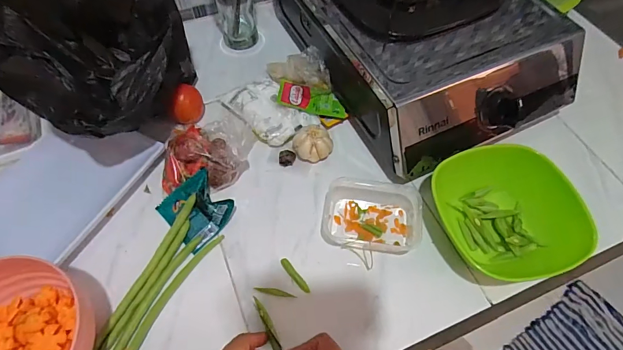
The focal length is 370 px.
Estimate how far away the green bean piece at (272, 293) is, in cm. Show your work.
Edge pixels: (253, 287), (295, 296)
True size ≈ 4.6 cm
Size in pixels = sqrt((295 - 253)^2 + (296 - 287)^2) = 43 px
Depth = focal length * true size / size in pixels = 370 * 4.6 / 43 = 39.6 cm
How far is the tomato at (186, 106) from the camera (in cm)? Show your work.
Edge pixels: (188, 84), (188, 124)
True size ≈ 5.5 cm
Size in pixels = 124 - 84 = 40 px
Depth = focal length * true size / size in pixels = 370 * 5.5 / 40 = 50.9 cm
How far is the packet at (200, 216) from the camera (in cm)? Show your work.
Edge pixels: (183, 243), (233, 200)
True size ≈ 7.7 cm
Size in pixels = sqrt((233 - 183)^2 + (243 - 200)^2) = 66 px
Depth = focal length * true size / size in pixels = 370 * 7.7 / 66 = 43.2 cm
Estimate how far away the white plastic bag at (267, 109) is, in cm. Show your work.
Edge pixels: (219, 99), (319, 123)
True size ≈ 14.3 cm
Size in pixels = sqrt((319 - 219)^2 + (123 - 99)^2) = 103 px
Depth = focal length * true size / size in pixels = 370 * 14.3 / 103 = 51.4 cm
